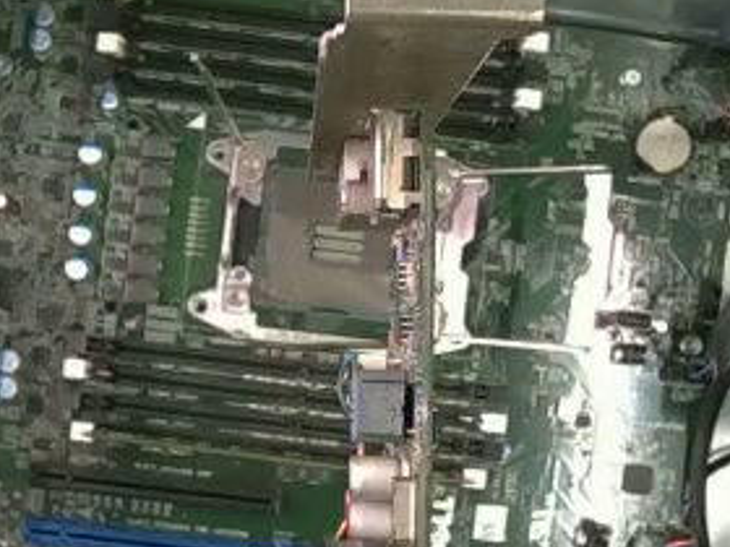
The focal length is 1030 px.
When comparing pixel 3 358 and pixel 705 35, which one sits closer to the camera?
pixel 3 358

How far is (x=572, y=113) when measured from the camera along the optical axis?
0.387m

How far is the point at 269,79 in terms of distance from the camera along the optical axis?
38.0 cm

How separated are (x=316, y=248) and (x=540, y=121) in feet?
0.308

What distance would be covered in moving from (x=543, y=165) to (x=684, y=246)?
2.37 inches

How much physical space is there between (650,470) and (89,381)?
20.7cm

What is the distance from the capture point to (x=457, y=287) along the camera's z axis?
14.55 inches

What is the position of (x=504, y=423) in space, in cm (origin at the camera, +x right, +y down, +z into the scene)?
(4.9, 5.3, 36.4)

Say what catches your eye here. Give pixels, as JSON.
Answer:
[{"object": "gpu", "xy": [392, 423]}]

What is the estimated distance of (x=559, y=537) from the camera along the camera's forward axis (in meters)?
0.373

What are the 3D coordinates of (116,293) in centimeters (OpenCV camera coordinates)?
(-9.0, 0.7, 37.0)

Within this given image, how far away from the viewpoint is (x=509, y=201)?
15.04 inches

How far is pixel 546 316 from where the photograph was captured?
1.244 feet

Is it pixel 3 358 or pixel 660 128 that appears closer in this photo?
pixel 3 358

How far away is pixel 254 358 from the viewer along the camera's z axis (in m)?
0.371

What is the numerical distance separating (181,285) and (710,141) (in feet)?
0.659

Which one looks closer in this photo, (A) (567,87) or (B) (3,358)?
(B) (3,358)

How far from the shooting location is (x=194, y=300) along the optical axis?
37.1 centimetres
